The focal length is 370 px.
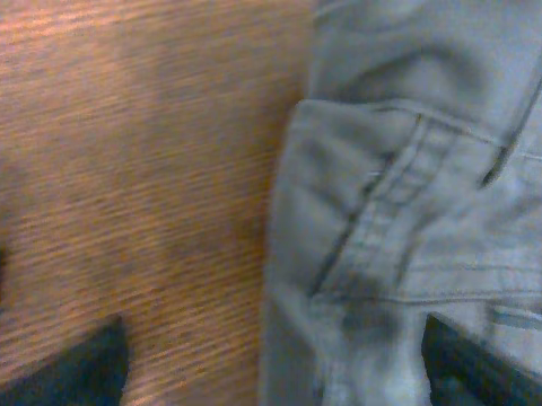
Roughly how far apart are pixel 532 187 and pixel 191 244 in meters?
0.133

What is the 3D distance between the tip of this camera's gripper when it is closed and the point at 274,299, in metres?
0.023

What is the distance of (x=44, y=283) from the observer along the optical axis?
0.375ft

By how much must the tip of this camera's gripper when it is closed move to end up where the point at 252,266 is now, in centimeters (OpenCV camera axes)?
(-0.7, -1.2, 3.3)

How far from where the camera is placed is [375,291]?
0.122m

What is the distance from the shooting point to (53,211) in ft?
0.387

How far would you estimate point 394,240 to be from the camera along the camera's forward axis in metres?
0.126

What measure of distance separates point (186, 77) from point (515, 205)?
0.441ft

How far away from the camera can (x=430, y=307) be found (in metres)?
0.125

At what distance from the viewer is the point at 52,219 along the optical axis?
11.8cm

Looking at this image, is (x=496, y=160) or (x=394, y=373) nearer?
(x=394, y=373)

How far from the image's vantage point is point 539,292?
136mm

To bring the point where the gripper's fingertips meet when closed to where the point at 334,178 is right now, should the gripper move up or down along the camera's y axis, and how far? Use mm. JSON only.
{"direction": "up", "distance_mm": 42}

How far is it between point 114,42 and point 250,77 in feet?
0.162

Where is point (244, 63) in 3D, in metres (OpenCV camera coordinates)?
(-0.010, -0.053, 0.140)

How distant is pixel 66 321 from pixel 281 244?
0.071 meters

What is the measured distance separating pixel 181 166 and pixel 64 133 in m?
0.039

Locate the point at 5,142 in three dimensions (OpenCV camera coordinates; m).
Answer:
(-0.085, -0.019, 0.118)

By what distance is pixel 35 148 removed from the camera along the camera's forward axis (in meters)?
0.120

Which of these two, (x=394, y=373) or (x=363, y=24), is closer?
(x=394, y=373)

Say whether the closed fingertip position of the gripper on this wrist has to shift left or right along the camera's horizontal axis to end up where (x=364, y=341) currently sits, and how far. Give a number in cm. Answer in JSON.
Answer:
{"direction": "right", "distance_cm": 2.9}

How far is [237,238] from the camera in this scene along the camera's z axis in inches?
5.07

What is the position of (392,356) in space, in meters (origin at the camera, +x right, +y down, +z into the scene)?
(0.040, 0.050, 0.118)
